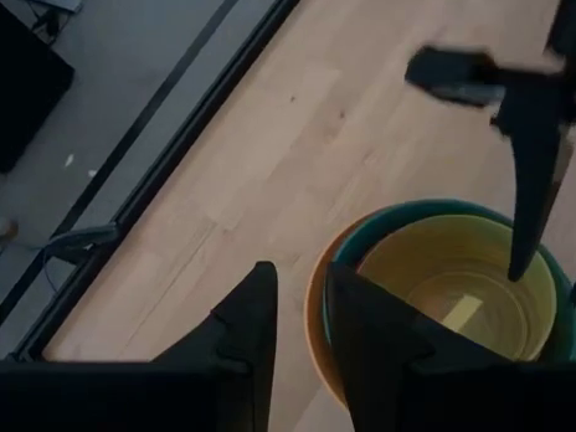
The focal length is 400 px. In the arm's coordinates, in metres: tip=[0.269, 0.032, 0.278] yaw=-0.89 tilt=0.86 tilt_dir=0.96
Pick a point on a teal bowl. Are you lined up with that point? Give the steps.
Teal bowl: pixel (561, 350)
Spot straight below the gripper: (380, 374)
Gap right in the image ≈ 0.111 m
Gap up in the image ≈ 0.000 m
Image right, in the arm's axes = (cos(yaw), sin(yaw)) = (cos(-0.89), sin(-0.89)) = (0.629, -0.777)
Image up, in the arm's axes = (-sin(yaw), cos(yaw)) = (0.777, 0.629)
Move = gap right × image right + gap up × image up = 0.111 × (0.629, -0.777) + 0.000 × (0.777, 0.629) = (0.070, -0.086) m
Target = tip + move = (0.269, 0.032) + (0.070, -0.086) = (0.339, -0.054) m
Length of the move = √(0.070² + (-0.086)²) = 0.111 m
Lined up (within 0.02 m)? 0.111 ≥ 0.02, so no
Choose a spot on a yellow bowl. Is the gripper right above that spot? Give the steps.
Yellow bowl: pixel (437, 263)
Spot straight below the gripper: (380, 374)
Gap right in the image ≈ 0.056 m
Gap up in the image ≈ 0.071 m
Image right, in the arm's axes = (cos(yaw), sin(yaw)) = (cos(-0.89), sin(-0.89)) = (0.629, -0.777)
Image up, in the arm's axes = (-sin(yaw), cos(yaw)) = (0.777, 0.629)
Move = gap right × image right + gap up × image up = 0.056 × (0.629, -0.777) + 0.071 × (0.777, 0.629) = (0.090, 0.001) m
Target = tip + move = (0.269, 0.032) + (0.090, 0.001) = (0.359, 0.033) m
Length of the move = √(0.090² + 0.001²) = 0.090 m
Lined up (within 0.02 m)? 0.090 ≥ 0.02, so no
